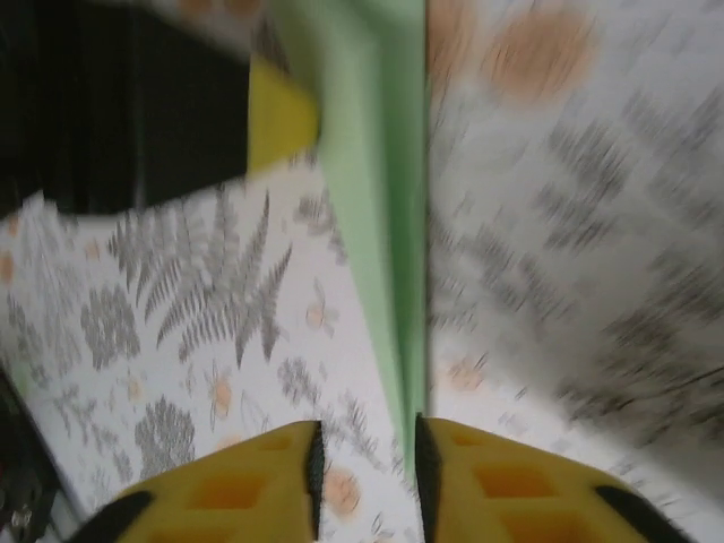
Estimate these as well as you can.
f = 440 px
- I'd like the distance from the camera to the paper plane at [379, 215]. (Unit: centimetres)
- 15.6 cm
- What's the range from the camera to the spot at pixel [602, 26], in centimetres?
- 11.8 cm
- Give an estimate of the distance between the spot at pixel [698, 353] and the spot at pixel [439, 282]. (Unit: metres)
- 0.070 m
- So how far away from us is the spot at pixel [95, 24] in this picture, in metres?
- 0.116 m
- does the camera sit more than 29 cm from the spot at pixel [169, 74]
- no
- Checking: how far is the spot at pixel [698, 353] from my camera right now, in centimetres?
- 10.4 cm
